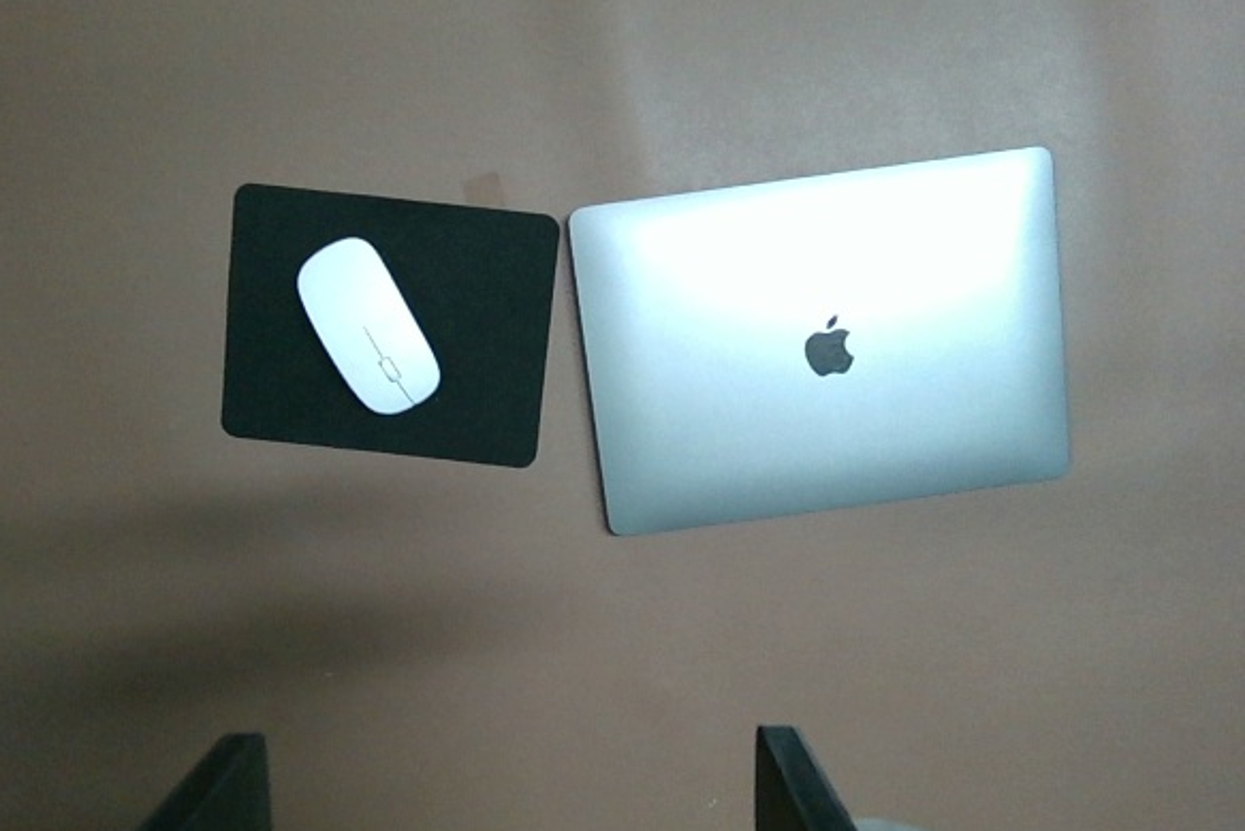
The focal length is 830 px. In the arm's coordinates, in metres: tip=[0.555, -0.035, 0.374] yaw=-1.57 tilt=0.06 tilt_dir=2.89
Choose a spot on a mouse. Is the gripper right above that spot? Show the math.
Mouse: pixel (364, 323)
Spot straight below the gripper: (561, 444)
Error right in the picture ≈ -0.119 m
Error up in the picture ≈ 0.081 m
Picture right, in the arm's axes = (cos(yaw), sin(yaw)) = (cos(-1.57), sin(-1.57)) = (0.001, -1.000)
Picture up, in the arm's axes = (-sin(yaw), cos(yaw)) = (1.000, 0.001)
Move = error right × picture right + error up × picture up = -0.119 × (0.001, -1.000) + 0.081 × (1.000, 0.001) = (0.081, 0.119) m
Goal = tip + move = (0.555, -0.035) + (0.081, 0.119) = (0.636, 0.084) m
Length of the move = √(0.081² + 0.119²) = 0.144 m
Lined up (within 0.02 m)? 0.144 ≥ 0.02, so no
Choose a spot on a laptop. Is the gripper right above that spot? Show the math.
Laptop: pixel (825, 340)
Spot straight below the gripper: (561, 444)
Error right in the picture ≈ 0.168 m
Error up in the picture ≈ 0.065 m
Picture right, in the arm's axes = (cos(yaw), sin(yaw)) = (cos(-1.57), sin(-1.57)) = (0.001, -1.000)
Picture up, in the arm's axes = (-sin(yaw), cos(yaw)) = (1.000, 0.001)
Move = error right × picture right + error up × picture up = 0.168 × (0.001, -1.000) + 0.065 × (1.000, 0.001) = (0.065, -0.168) m
Goal = tip + move = (0.555, -0.035) + (0.065, -0.168) = (0.620, -0.203) m
Length of the move = √(0.065² + (-0.168)²) = 0.180 m
Lined up (within 0.02 m)? 0.180 ≥ 0.02, so no
